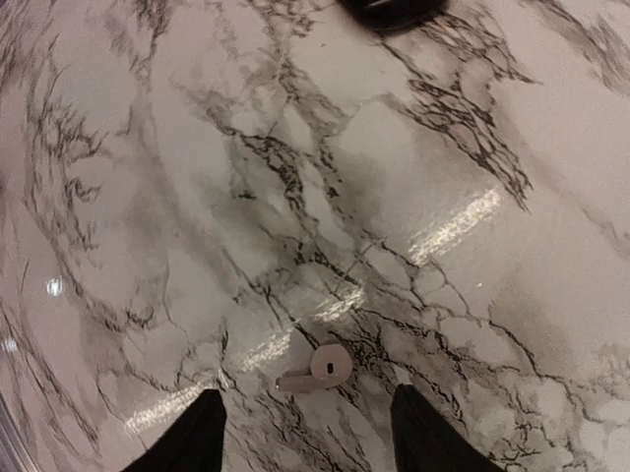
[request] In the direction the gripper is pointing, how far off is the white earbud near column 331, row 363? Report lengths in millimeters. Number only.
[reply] 24
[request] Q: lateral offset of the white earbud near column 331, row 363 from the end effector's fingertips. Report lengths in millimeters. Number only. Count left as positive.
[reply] -8
